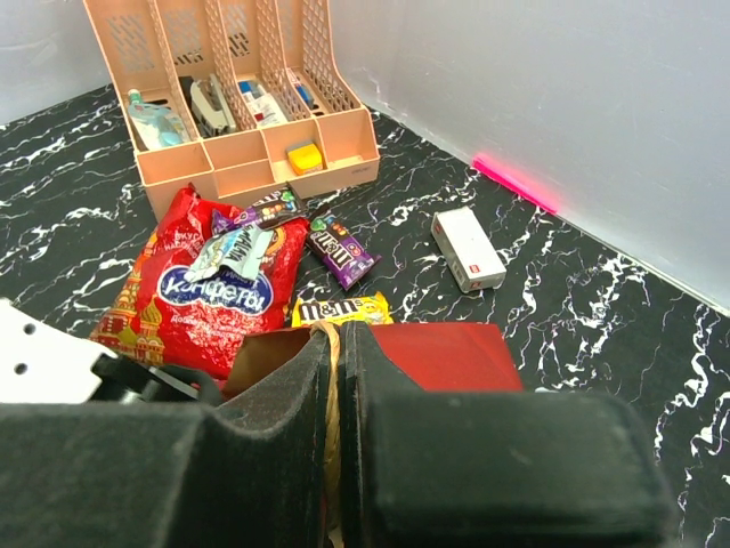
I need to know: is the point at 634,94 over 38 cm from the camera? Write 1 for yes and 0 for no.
1
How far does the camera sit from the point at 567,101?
61.3 cm
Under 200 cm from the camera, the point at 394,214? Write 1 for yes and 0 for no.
1
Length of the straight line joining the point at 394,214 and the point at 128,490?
64.1 cm
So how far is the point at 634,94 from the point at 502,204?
22.0 cm
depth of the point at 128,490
3.0 cm
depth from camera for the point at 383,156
73.4 cm
